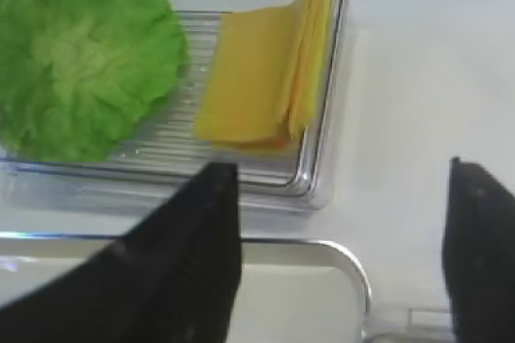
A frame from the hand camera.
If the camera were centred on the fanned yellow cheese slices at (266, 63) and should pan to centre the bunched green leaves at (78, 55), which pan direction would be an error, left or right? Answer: right
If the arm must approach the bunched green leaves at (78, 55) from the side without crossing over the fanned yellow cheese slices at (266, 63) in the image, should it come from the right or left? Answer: left
